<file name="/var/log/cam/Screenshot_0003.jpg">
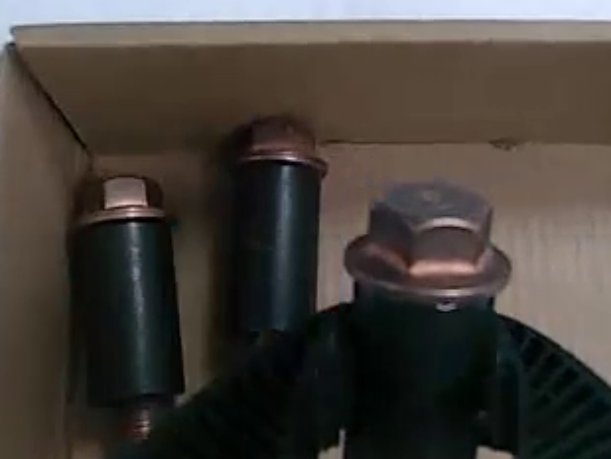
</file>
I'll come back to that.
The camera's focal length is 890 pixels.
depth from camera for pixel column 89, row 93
7 in
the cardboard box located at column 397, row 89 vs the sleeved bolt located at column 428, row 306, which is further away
the cardboard box
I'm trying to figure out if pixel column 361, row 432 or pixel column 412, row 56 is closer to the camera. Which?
pixel column 361, row 432
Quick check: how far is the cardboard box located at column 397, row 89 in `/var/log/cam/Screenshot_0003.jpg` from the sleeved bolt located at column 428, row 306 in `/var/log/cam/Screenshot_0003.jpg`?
3 in
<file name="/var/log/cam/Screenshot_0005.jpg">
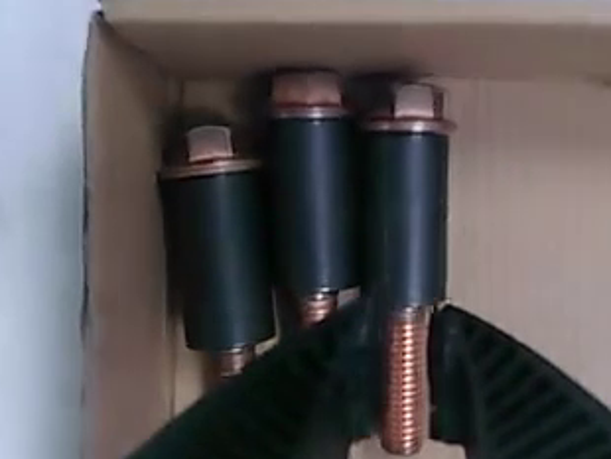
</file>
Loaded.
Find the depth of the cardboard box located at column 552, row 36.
6 in
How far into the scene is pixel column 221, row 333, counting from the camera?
7 in
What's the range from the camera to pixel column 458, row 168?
7 in
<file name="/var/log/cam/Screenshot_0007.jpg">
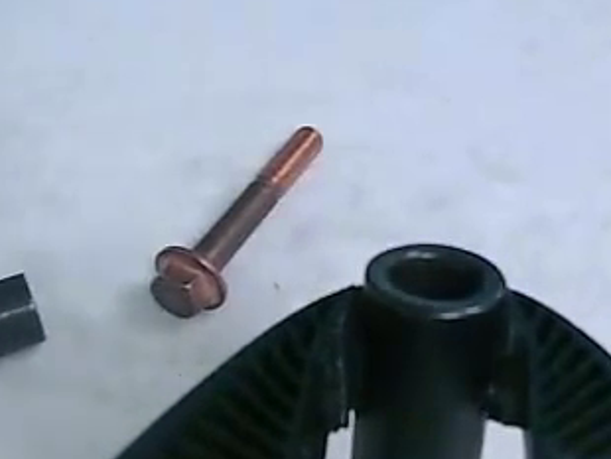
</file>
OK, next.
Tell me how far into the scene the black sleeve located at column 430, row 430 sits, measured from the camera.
5 in
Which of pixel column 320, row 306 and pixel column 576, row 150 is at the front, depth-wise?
pixel column 320, row 306
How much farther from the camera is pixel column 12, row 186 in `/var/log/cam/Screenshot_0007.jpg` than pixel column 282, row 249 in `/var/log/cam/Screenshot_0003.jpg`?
3 in
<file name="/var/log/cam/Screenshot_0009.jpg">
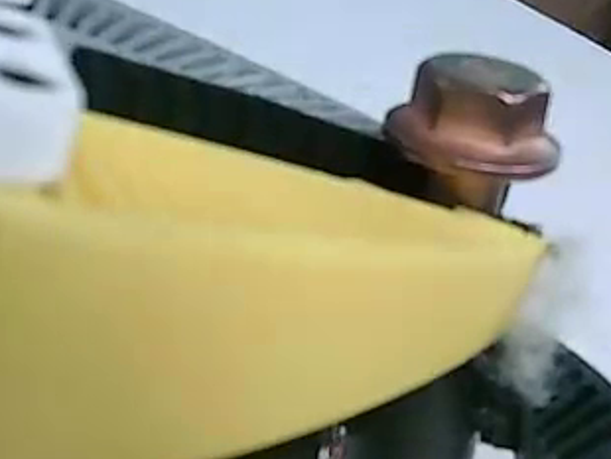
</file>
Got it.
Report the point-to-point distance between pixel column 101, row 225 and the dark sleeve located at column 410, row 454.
3 in
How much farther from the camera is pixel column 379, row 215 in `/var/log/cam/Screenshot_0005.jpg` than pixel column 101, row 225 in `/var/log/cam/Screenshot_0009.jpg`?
4 in
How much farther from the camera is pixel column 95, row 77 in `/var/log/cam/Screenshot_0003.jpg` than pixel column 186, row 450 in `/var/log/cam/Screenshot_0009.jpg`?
4 in
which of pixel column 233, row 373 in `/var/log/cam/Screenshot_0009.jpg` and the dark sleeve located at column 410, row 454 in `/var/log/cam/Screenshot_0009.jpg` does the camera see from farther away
the dark sleeve located at column 410, row 454 in `/var/log/cam/Screenshot_0009.jpg`
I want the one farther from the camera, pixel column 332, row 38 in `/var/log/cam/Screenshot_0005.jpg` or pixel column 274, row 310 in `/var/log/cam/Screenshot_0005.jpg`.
pixel column 274, row 310 in `/var/log/cam/Screenshot_0005.jpg`
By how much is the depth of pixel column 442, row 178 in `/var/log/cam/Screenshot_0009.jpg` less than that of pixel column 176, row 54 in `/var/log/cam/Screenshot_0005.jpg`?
3 in
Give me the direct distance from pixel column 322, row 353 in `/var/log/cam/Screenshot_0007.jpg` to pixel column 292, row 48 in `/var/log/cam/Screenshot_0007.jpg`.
8 in
